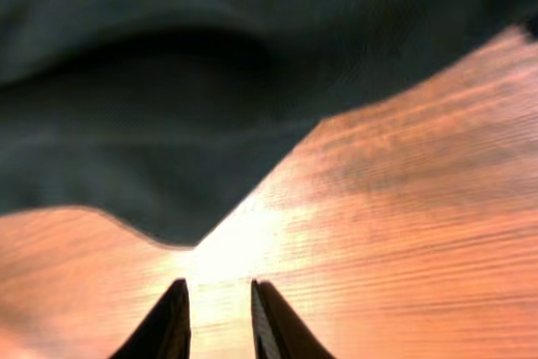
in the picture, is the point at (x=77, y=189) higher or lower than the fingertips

higher

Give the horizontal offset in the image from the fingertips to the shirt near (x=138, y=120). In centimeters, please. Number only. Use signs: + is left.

3.2

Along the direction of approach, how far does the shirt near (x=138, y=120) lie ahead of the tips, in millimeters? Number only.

42

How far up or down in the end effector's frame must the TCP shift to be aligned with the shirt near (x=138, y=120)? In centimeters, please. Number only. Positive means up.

3.8

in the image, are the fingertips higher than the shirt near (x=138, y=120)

no

